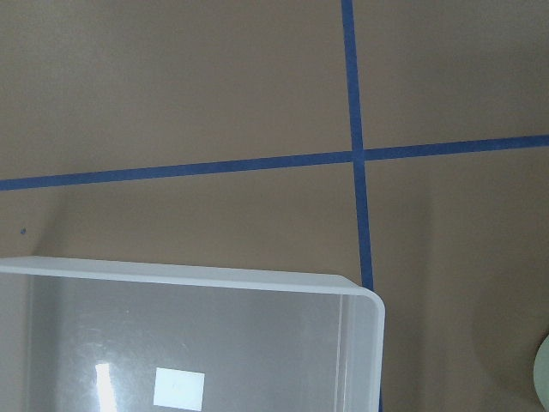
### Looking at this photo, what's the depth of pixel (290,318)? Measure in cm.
35.5 centimetres, roughly.

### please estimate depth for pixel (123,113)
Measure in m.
The depth is 0.366 metres.

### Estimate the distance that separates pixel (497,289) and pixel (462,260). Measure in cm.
I'd say 3.8 centimetres.

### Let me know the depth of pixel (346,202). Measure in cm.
About 35.3 centimetres.

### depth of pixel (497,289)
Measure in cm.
34.5 centimetres or so.

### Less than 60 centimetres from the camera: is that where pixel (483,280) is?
Yes

